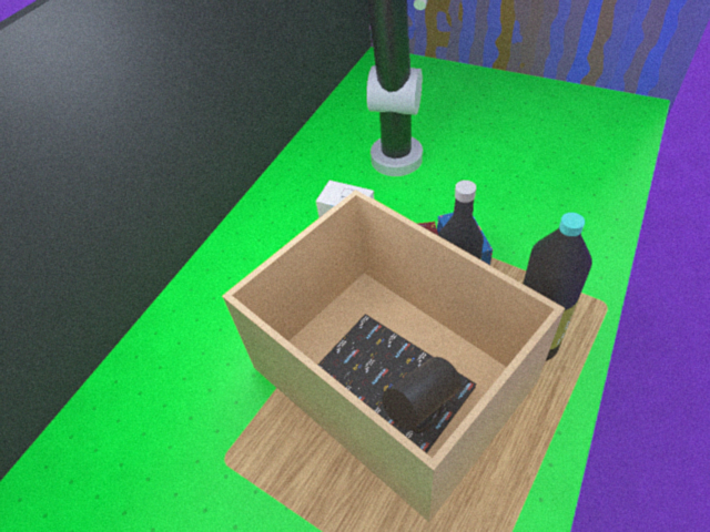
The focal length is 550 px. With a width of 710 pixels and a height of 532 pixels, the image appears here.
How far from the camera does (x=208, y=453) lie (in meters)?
0.91

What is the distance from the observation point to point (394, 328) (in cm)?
103.4

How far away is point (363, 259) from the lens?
1091mm

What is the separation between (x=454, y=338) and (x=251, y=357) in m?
0.37

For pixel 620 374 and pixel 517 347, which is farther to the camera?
pixel 620 374

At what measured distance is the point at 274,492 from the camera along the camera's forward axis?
0.86 metres

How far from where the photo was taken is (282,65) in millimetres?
1290

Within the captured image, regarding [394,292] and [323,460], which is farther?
[394,292]

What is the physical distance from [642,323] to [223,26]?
61.60 inches

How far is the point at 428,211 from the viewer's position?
1228mm

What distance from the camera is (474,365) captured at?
3.190 ft

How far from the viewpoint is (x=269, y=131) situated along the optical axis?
1.32m

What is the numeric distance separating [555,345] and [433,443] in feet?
0.87

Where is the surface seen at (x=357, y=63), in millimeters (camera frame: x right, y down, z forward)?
(8, -601, 1640)

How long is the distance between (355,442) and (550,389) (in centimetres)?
35.2

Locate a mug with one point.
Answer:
(422, 395)

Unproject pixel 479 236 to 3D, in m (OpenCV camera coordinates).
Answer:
(0.203, -0.048, 0.898)

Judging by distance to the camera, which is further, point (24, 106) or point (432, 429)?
point (432, 429)
